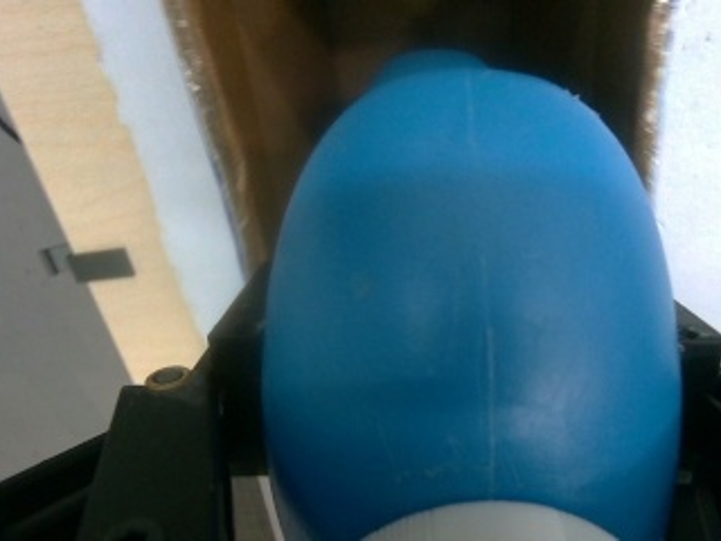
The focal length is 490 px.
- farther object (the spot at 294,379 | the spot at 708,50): The spot at 708,50.
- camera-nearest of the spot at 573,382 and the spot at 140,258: The spot at 573,382.
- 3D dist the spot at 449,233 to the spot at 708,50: 252 mm.
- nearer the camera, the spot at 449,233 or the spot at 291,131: The spot at 449,233.
